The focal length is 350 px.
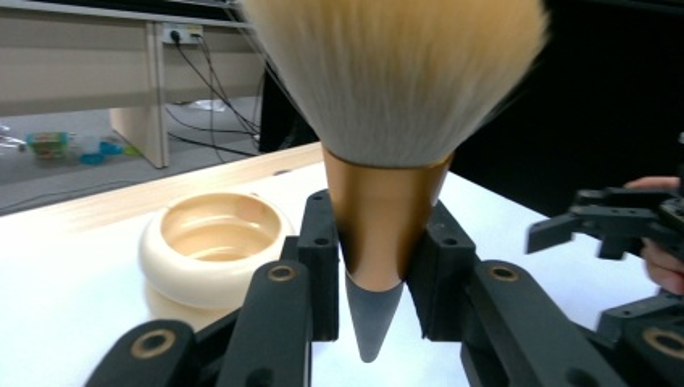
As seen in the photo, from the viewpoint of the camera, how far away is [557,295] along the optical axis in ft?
1.108

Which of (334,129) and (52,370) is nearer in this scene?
(334,129)

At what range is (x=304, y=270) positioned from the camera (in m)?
0.071

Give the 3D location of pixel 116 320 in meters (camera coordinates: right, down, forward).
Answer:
(-0.206, 0.115, 0.317)

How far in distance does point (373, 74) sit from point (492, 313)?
1.76 inches

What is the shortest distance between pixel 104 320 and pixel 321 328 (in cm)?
32.9

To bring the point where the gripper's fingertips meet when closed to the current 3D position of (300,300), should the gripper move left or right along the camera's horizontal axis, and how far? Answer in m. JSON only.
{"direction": "left", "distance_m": 0.017}

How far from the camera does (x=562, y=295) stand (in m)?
0.338

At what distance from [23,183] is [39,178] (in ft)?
0.216

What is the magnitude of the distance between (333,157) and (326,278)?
0.028m

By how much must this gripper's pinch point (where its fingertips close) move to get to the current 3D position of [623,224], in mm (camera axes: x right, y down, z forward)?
(196, 15, 140)

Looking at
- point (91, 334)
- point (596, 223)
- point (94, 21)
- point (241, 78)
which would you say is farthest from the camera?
point (241, 78)

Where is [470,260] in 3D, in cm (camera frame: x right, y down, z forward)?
(2.8, 1.5, 7.7)

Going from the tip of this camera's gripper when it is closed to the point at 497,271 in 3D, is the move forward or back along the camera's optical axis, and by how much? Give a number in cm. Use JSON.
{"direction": "back", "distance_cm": 4.2}

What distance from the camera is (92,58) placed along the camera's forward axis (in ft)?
4.376

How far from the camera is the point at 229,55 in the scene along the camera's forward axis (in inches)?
68.09

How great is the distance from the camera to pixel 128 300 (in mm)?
339

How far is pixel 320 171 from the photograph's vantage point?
62.2 centimetres

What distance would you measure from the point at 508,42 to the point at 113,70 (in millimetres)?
1711

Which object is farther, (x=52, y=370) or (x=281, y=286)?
(x=52, y=370)

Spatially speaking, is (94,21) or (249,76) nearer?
(94,21)

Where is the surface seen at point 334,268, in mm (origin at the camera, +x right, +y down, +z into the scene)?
(-2, 17, 78)

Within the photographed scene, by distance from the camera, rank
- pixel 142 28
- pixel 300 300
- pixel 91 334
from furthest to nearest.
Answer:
pixel 142 28, pixel 91 334, pixel 300 300

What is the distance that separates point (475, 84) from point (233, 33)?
1902 mm

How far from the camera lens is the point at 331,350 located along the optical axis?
282 mm

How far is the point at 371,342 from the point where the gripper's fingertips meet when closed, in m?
0.047

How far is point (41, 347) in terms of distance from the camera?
0.292 meters
